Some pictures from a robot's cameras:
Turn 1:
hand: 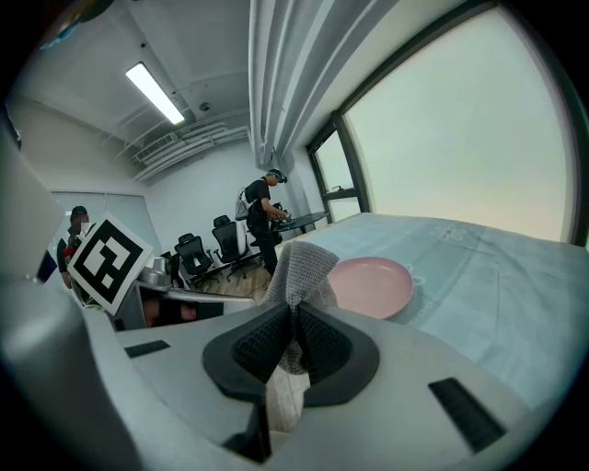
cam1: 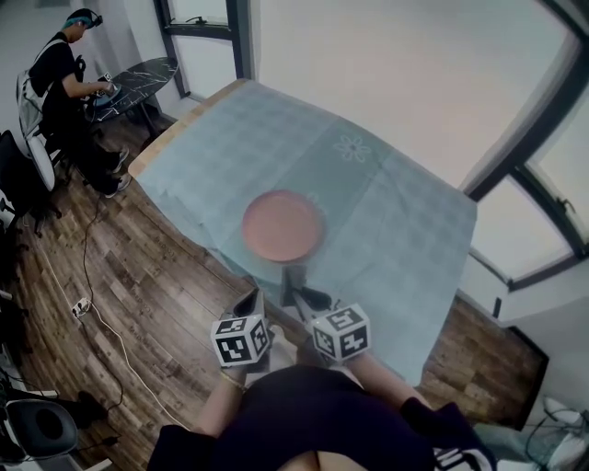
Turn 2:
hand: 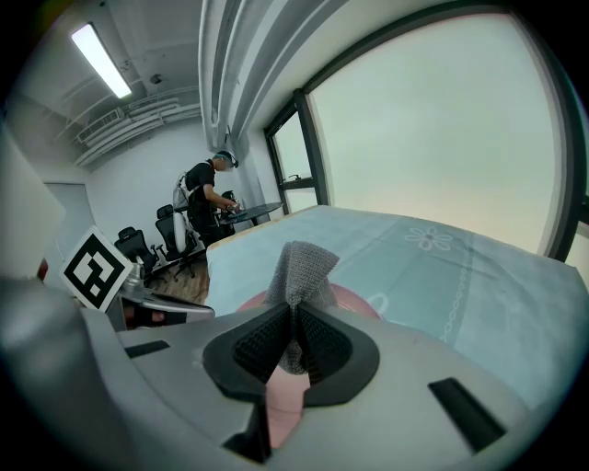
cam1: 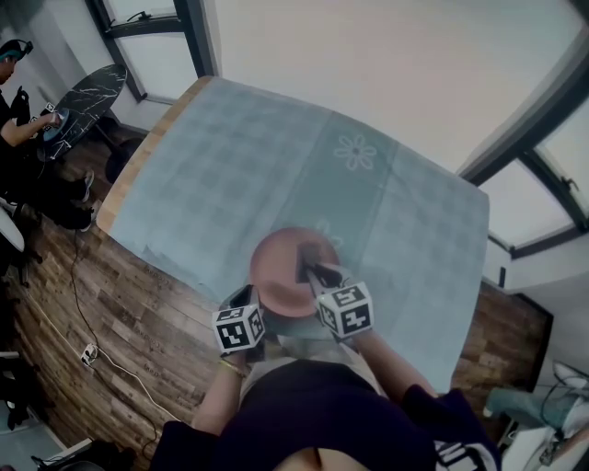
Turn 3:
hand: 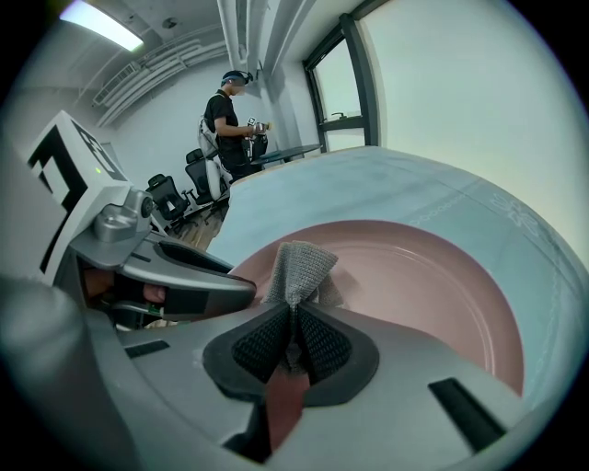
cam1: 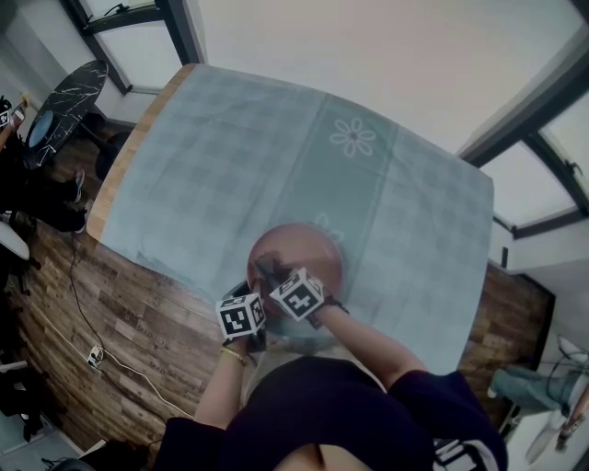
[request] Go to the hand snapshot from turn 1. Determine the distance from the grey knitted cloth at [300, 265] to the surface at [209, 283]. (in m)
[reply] The estimated distance from the surface at [209, 283] to the grey knitted cloth at [300, 265] is 3.09 meters.
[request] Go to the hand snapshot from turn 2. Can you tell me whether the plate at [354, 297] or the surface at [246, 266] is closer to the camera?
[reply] For the plate at [354, 297] versus the surface at [246, 266], closer to the camera is the plate at [354, 297].
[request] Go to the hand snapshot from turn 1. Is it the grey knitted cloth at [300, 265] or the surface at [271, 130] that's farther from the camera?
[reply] Seen from the camera, of the grey knitted cloth at [300, 265] and the surface at [271, 130] the further one is the surface at [271, 130].
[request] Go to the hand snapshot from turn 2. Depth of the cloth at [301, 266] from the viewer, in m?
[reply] The distance between the lens and the cloth at [301, 266] is 0.11 meters.
